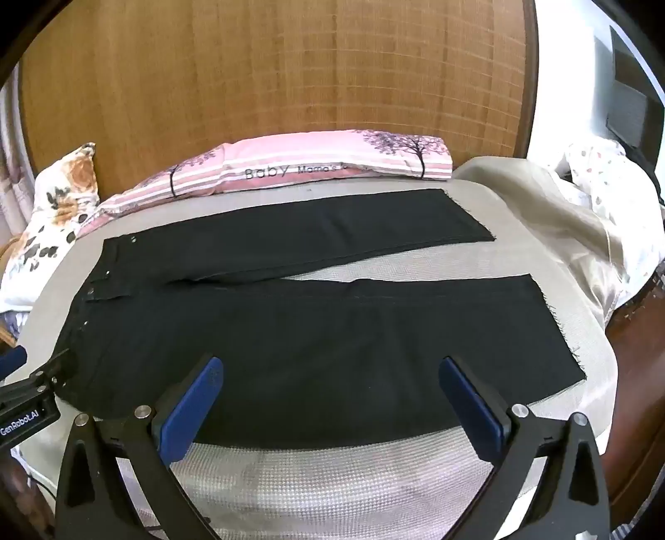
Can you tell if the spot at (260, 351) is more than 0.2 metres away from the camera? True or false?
true

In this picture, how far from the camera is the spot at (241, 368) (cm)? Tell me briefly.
The spot at (241, 368) appears at a camera distance of 23.9 centimetres.

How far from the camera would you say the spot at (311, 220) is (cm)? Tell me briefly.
Seen from the camera, the spot at (311, 220) lies at a depth of 42.5 centimetres.

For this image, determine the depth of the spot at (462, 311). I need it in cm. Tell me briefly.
The camera sees the spot at (462, 311) at a depth of 28.2 centimetres.

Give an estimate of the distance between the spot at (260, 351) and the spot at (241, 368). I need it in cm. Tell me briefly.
Taking depth into account, the spot at (260, 351) and the spot at (241, 368) are 2.8 centimetres apart.

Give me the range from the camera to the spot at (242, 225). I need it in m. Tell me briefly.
From the viewpoint of this photo, the spot at (242, 225) is 0.422 metres away.

